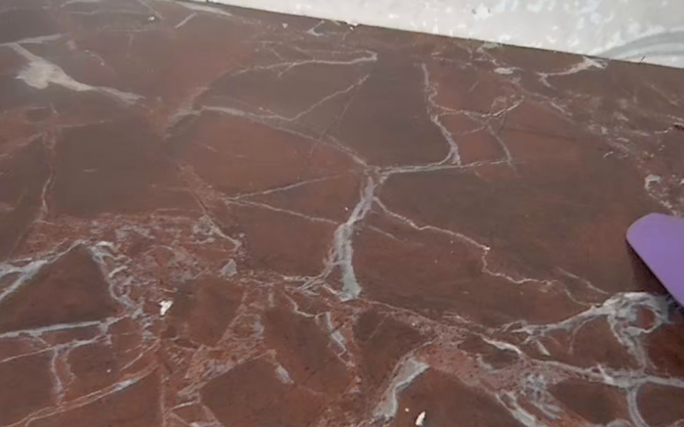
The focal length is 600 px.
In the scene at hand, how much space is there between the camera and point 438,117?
1.123ft

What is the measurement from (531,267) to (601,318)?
0.036 meters

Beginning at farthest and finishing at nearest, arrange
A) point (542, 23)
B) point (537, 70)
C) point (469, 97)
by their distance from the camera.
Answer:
point (542, 23), point (537, 70), point (469, 97)

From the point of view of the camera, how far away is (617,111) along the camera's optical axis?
0.369m

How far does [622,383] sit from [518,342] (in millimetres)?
42

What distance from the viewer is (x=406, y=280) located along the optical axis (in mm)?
250

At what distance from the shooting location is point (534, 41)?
456mm

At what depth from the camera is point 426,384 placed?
214 mm

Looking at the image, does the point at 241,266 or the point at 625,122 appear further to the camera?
the point at 625,122

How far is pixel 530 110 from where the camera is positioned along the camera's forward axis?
358mm

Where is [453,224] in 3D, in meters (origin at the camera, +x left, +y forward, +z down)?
(-0.053, 0.278, 0.006)

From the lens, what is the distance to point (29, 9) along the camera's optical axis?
0.377 m

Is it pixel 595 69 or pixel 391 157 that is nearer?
pixel 391 157

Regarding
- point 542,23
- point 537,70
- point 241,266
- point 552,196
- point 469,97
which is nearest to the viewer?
point 241,266

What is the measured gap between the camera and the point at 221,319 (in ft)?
0.742

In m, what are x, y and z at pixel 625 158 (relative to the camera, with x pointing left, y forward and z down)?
(-0.160, 0.332, -0.028)

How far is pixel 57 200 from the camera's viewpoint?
264mm

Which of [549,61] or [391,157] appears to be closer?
[391,157]

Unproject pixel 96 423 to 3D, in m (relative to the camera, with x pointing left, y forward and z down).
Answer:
(0.079, 0.192, 0.064)

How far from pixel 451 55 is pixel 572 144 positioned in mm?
100

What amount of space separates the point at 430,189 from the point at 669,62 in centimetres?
28.1

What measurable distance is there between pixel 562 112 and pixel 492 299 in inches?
6.31

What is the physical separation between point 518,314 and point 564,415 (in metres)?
0.045
